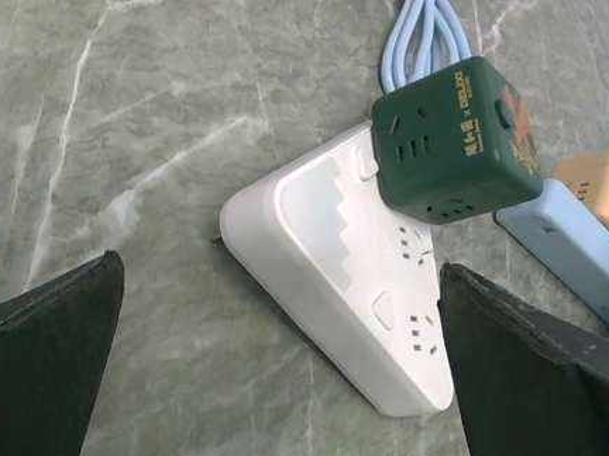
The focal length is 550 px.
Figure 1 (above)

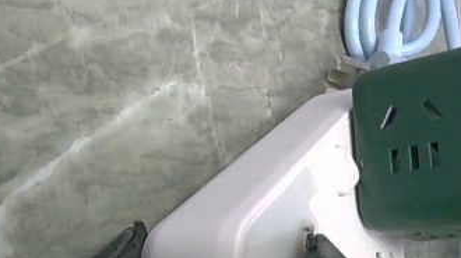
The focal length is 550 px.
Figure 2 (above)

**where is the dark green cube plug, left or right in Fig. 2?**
Right

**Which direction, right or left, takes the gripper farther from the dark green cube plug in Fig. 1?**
Left

